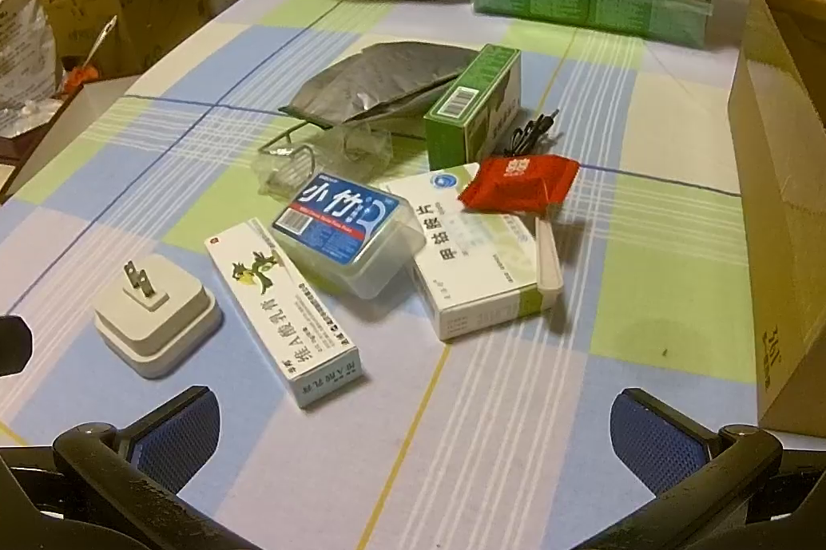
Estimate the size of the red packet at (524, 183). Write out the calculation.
Real size ≈ 6.1 cm
Edges: (472, 181), (571, 185)
Size in the image = sqrt((571 - 472)^2 + (185 - 181)^2) = 99 px
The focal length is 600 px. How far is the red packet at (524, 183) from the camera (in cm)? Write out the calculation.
Depth = focal length * real size / size in the image = 600 * 6.1 / 99 = 37.0 cm
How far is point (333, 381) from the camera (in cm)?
29.9
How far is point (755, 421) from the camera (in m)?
0.274
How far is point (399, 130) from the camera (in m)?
0.455
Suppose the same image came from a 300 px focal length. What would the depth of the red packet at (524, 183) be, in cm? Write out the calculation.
Depth = focal length * real size / size in the image = 300 * 6.1 / 99 = 18.5 cm
